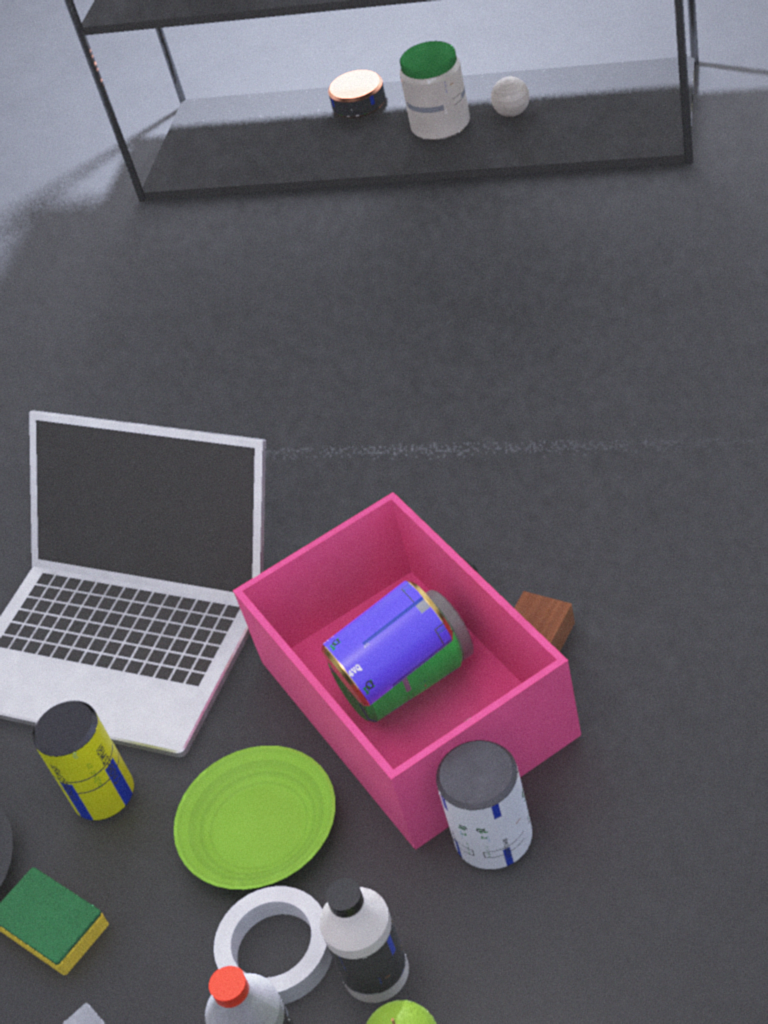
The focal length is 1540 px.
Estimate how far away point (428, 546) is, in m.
1.592
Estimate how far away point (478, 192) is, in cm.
217.6
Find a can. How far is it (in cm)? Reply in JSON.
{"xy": [484, 804], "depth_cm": 135.1}
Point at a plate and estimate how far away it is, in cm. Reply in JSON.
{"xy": [254, 817], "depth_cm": 151.5}
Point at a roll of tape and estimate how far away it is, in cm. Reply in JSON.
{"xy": [263, 909], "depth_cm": 143.0}
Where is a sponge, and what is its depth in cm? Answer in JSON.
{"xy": [50, 920], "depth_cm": 145.3}
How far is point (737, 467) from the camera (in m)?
1.715
